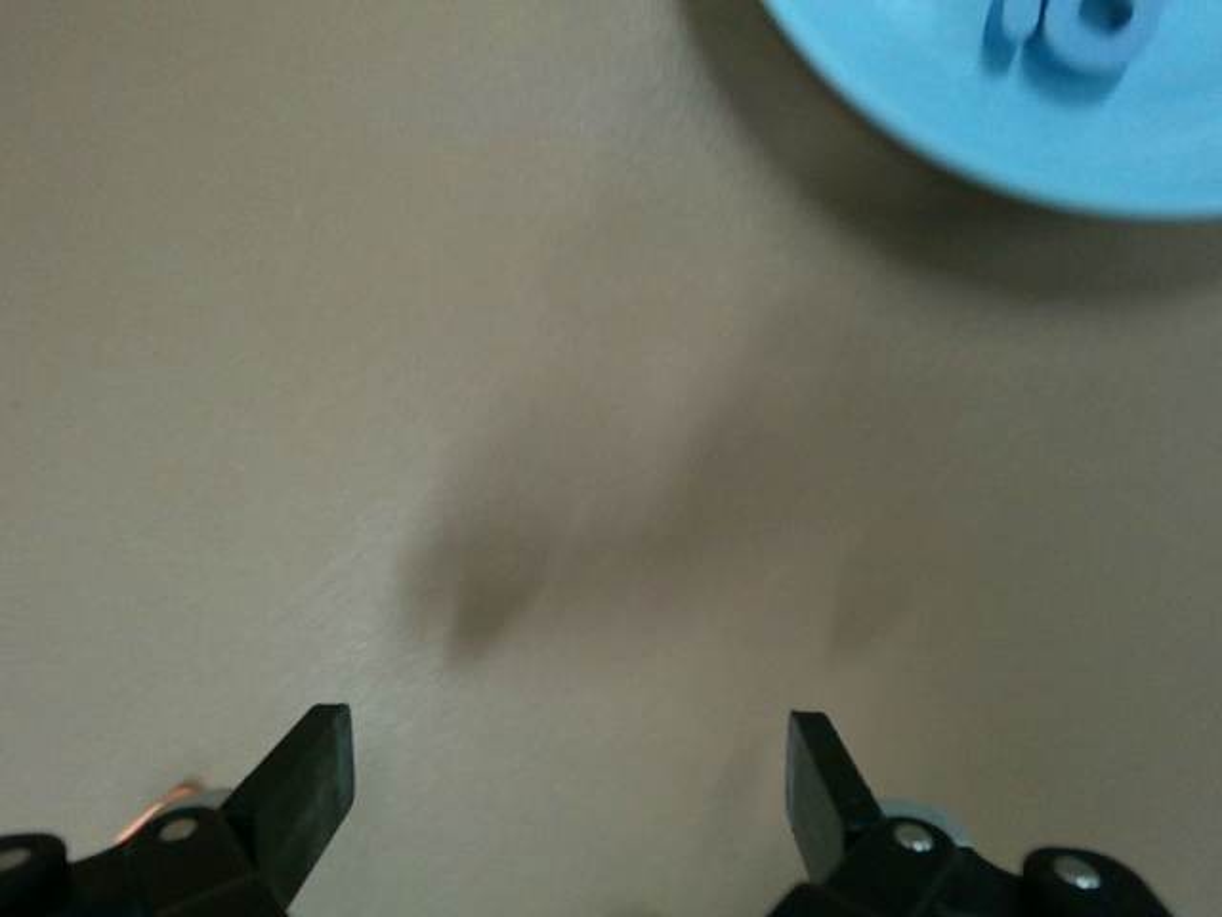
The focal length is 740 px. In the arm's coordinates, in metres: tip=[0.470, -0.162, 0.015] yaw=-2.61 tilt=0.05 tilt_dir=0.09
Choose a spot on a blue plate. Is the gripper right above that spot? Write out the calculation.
Blue plate: pixel (917, 115)
Spot straight below the gripper: (580, 706)
Gap right in the picture ≈ 0.076 m
Gap up in the picture ≈ 0.135 m
Picture right, in the arm's axes = (cos(yaw), sin(yaw)) = (cos(-2.61), sin(-2.61)) = (-0.862, -0.507)
Picture up, in the arm's axes = (-sin(yaw), cos(yaw)) = (0.507, -0.862)
Move = gap right × picture right + gap up × picture up = 0.076 × (-0.862, -0.507) + 0.135 × (0.507, -0.862) = (0.003, -0.155) m
New position = tip + move = (0.470, -0.162) + (0.003, -0.155) = (0.473, -0.317) m
Distance to move = √(0.003² + (-0.155)²) = 0.155 m
Lined up (within 0.02 m)? 0.155 ≥ 0.02, so no
